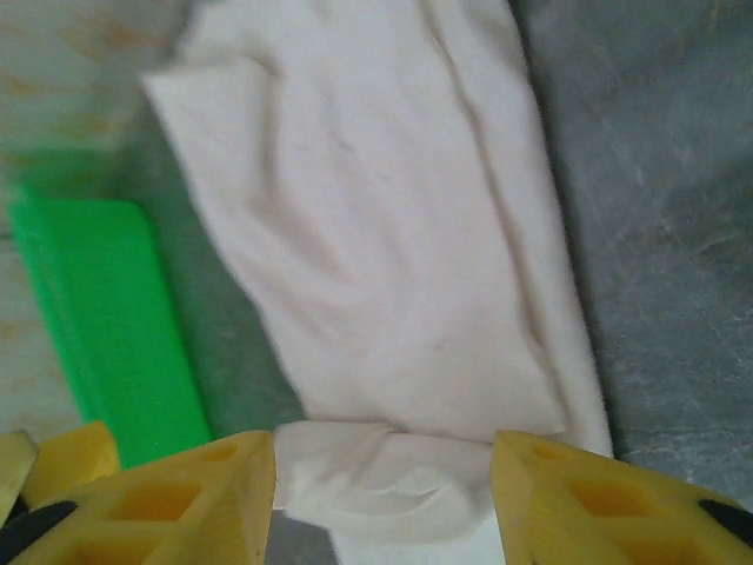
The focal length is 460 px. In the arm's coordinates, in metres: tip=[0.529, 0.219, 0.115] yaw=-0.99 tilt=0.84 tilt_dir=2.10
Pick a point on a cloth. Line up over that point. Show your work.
Cloth: pixel (357, 140)
Going straight down, the gripper lands at: (597, 307)
Offset right in the picture: about -0.105 m
Offset up in the picture: about 0.045 m
Picture right, in the arm's axes = (cos(yaw), sin(yaw)) = (cos(-0.99), sin(-0.99)) = (0.549, -0.836)
Picture up, in the arm's axes = (-sin(yaw), cos(yaw)) = (0.836, 0.549)
Move = offset right * picture right + offset up * picture up = -0.105 * (0.549, -0.836) + 0.045 * (0.836, 0.549) = (-0.020, 0.112) m
Goal = tip + move = (0.529, 0.219) + (-0.020, 0.112) = (0.509, 0.331) m
Distance to move = sqrt((-0.020)^2 + 0.112^2) = 0.114 m
Lined up to begin with (within 0.02 m)? 0.114 >= 0.02, so no
